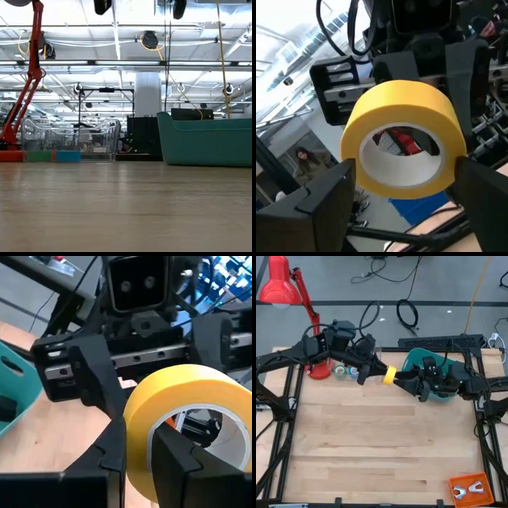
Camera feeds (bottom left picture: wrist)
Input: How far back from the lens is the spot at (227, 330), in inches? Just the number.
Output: 6.5
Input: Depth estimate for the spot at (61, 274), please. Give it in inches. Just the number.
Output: 31.6
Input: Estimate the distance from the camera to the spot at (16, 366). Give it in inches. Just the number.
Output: 19.2
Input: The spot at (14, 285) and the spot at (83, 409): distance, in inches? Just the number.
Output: 90.0
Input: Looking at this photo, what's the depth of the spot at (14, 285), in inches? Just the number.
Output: 91.7
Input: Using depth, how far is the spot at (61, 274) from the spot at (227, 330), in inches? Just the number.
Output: 31.0
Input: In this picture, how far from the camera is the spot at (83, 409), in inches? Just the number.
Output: 24.6
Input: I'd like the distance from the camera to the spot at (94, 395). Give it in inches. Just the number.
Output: 6.7
